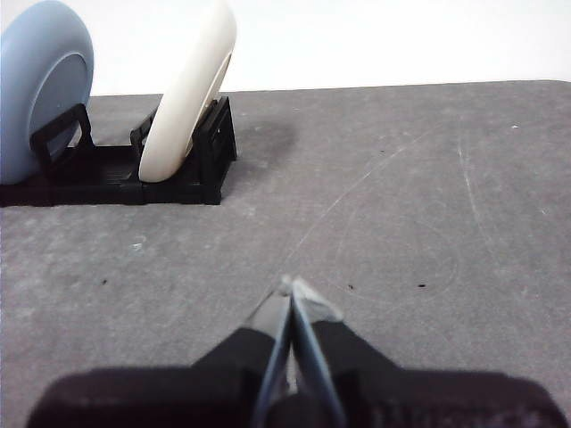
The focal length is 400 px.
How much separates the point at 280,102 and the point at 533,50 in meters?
0.437

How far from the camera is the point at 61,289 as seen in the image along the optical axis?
31.8 centimetres

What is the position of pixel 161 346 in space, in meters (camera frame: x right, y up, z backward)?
(-0.086, -0.089, -0.267)

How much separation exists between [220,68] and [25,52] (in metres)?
0.164

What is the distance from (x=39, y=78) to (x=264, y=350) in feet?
1.271

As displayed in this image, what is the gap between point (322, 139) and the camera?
1.779 ft

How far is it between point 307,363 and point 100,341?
227 millimetres

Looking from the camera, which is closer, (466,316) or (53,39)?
(466,316)

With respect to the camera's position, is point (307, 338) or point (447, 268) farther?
point (447, 268)

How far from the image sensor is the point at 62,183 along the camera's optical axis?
43.3 centimetres

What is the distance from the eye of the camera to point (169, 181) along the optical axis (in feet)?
1.343

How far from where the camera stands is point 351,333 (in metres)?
0.095

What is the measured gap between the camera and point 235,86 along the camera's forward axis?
2.458ft

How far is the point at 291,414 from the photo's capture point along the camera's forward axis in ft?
0.622

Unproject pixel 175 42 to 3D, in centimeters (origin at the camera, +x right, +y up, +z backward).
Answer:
(-20.6, 30.1, -71.2)

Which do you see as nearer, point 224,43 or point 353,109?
point 224,43

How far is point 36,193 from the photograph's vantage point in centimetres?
42.0
